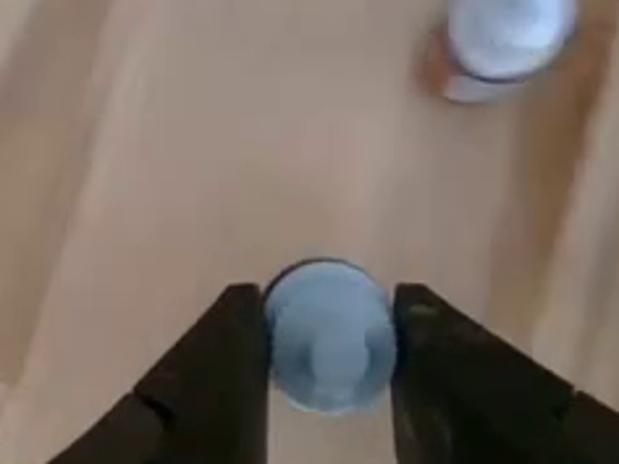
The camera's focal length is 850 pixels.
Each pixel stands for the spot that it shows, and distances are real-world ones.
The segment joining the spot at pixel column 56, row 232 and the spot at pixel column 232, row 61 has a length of forty-nine millimetres.
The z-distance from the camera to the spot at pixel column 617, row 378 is one hundred seventy-four millimetres.
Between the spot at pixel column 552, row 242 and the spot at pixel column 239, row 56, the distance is seventy-three millimetres.
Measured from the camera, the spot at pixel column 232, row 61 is one hundred seventy millimetres away.
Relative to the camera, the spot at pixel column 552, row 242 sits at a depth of one hundred seventy-three millimetres.
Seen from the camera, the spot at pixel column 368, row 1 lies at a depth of one hundred seventy-one millimetres.
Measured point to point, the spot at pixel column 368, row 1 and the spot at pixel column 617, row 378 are ninety millimetres apart.
